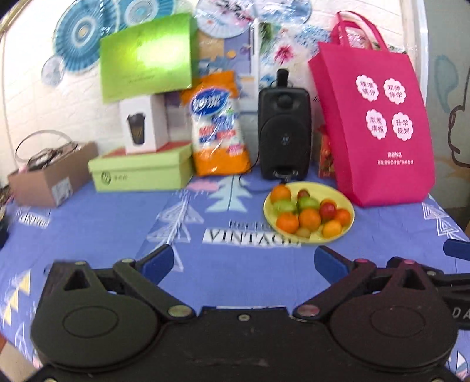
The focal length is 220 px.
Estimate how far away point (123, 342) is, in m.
0.04
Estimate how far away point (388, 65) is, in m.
0.43
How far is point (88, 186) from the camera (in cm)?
56.4
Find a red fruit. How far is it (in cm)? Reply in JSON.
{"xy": [327, 211], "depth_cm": 37.8}
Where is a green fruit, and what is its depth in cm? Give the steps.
Pixel: (305, 202)
Edges: (296, 204), (319, 202)
Size in pixels = √((319 − 296)² + (204 − 202)²) = 23 px
Physical size ≈ 4.5 cm
Distance = focal length × physical size / size in pixels = 220 × 4.5 / 23 = 43.0 cm
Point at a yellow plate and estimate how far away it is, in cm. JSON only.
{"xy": [319, 191], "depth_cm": 48.7}
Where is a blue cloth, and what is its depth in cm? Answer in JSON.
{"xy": [231, 260], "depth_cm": 33.4}
